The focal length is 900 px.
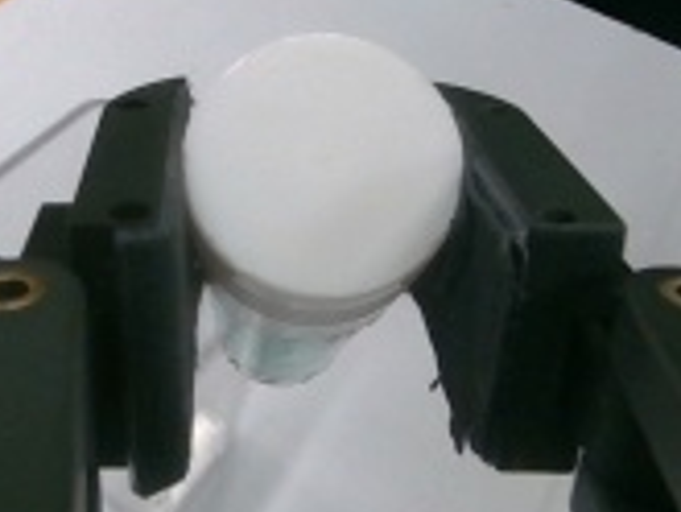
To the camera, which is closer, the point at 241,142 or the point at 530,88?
the point at 241,142

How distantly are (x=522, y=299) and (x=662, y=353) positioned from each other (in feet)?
0.052

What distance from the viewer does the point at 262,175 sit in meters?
0.097

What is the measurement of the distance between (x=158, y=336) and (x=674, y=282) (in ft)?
0.155

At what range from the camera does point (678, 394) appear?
0.071m

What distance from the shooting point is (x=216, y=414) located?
0.917 ft

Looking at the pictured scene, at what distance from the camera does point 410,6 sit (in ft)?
1.517

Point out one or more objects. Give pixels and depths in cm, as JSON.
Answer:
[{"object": "bottle", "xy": [319, 192], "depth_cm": 9.7}]

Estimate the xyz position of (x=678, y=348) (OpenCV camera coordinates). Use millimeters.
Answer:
(27, 7, 74)

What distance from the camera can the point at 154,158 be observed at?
9.2 cm

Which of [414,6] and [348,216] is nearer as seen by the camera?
[348,216]

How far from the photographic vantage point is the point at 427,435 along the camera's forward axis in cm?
29.5

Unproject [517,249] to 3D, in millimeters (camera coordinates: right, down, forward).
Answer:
(16, -1, 86)

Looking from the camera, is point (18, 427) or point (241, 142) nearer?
point (18, 427)

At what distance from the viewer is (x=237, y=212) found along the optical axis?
9.6 cm

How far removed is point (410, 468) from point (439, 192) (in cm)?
20.1

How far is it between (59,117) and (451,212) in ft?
0.945

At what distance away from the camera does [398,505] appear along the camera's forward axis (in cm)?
27.6
